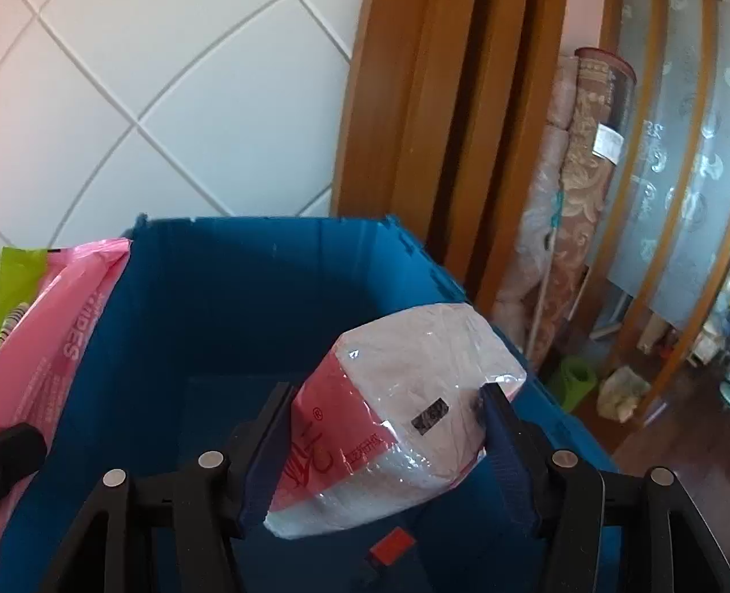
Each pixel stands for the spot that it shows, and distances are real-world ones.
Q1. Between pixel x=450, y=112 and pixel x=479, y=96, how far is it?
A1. 8.5 centimetres.

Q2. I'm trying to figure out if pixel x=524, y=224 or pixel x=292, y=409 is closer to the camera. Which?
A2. Pixel x=292, y=409.

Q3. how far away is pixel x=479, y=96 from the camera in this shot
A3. 62.7 centimetres.

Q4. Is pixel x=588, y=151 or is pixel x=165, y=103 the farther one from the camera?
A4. Pixel x=588, y=151.

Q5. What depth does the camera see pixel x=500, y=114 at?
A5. 66.1 centimetres.

